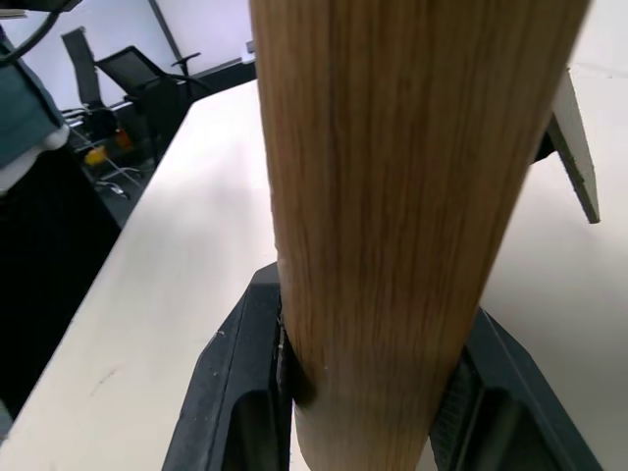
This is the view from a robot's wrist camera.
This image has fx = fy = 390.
### Along the viewing direction, how far away is the spot at (120, 278)?
Options: 43 centimeters | 28 centimeters | 67 centimeters
28 centimeters

### Depth estimate for the spot at (278, 248), please.
Options: 10 centimeters | 6 centimeters | 19 centimeters
6 centimeters

### Determine whether the spot at (20, 421) is positioned at a distance of less than 30 centimeters from the camera.
Options: Yes | No
Yes

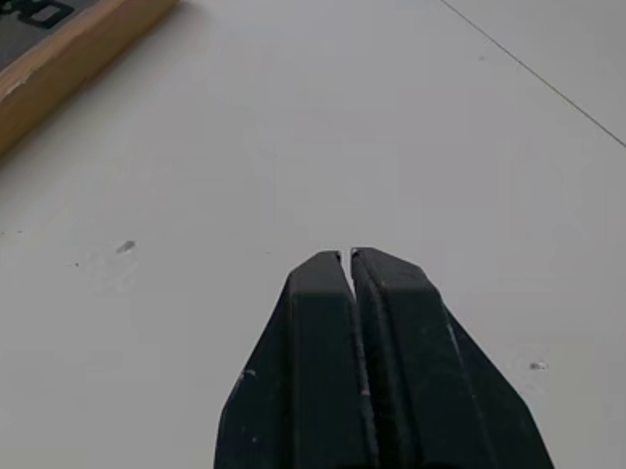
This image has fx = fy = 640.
### Along the viewing direction, how far away is the spot at (294, 322)?
Options: 7 centimeters | 4 centimeters
7 centimeters

### Depth estimate for the spot at (53, 124), please.
Options: 177 centimeters | 43 centimeters | 21 centimeters | 87 centimeters
21 centimeters

### Determine whether the spot at (68, 325) is positioned at a distance of less than 26 centimeters from the camera.
Options: Yes | No
Yes

